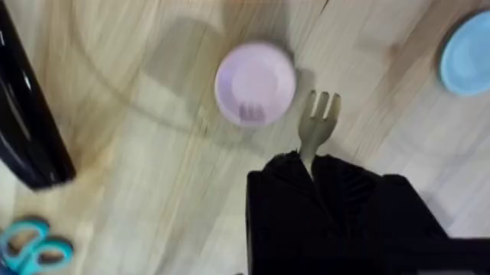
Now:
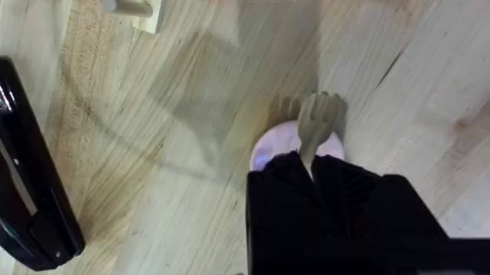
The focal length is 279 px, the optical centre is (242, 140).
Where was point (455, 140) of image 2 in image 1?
[391, 64]
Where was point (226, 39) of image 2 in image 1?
out of view
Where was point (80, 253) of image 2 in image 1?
[71, 179]
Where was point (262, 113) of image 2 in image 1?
[222, 43]
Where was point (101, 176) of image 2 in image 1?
[85, 107]
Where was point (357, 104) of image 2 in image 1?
[303, 32]
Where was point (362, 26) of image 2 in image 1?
out of view
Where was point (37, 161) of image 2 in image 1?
[28, 92]
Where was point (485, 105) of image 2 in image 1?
[413, 30]
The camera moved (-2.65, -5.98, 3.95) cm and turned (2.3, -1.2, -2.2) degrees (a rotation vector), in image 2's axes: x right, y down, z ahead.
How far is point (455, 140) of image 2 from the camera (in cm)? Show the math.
In image 1: (391, 64)
Lens distortion: small
Corrected for the turn = (391, 64) rotated by (-2.3, 1.2, 2.2) degrees = (400, 81)
Disparity in y = 81 - 140 = -59 px
Pixels from centre = 81 - 140 = -59 px
Depth = (focal length × move down - pixels from centre × move ahead) / disparity = (279 × (-5.98) - (-59) × 3.95) / (-59) = (-1668.42 - (-233.05)) / (-59) = -1435.37 / (-59) = 24.3 cm
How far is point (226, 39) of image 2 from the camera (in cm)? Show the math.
In image 1: out of view, so can't triangulate
Depth by eye ≈ 20.4 cm
